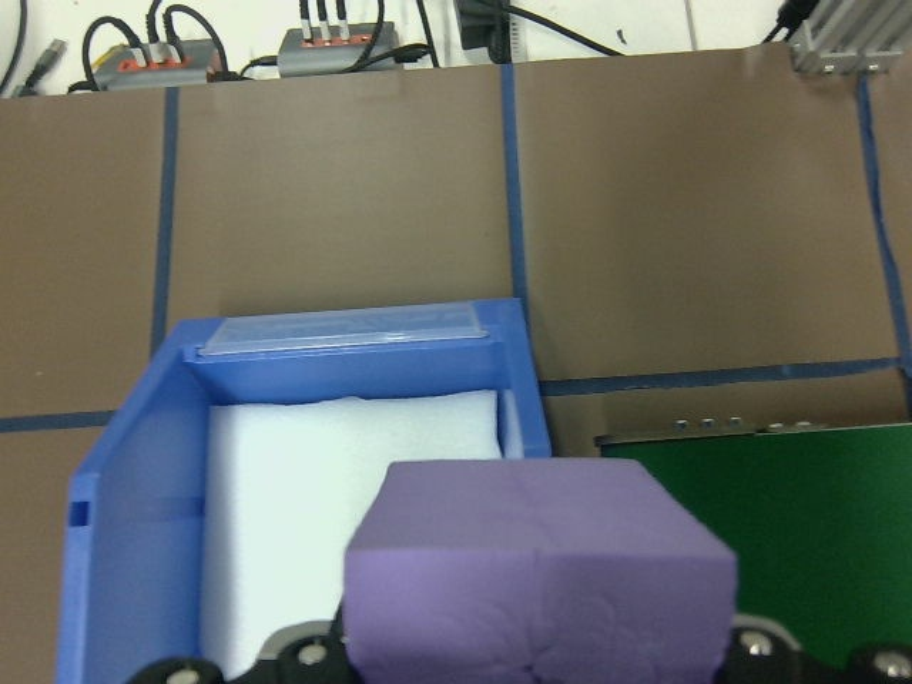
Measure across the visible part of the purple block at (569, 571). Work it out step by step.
Actual span: about 6.5 cm
Endpoints: (345, 571), (736, 571)
Span in the image = 736 - 345 = 391 px
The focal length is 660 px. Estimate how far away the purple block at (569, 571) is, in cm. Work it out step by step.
Depth = focal length * actual span / span in the image = 660 * 6.5 / 391 = 11.0 cm
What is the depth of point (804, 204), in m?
0.440
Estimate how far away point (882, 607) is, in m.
0.320
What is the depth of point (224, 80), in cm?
49.3
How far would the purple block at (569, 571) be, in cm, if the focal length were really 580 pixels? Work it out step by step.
Depth = focal length * actual span / span in the image = 580 * 6.5 / 391 = 9.6 cm
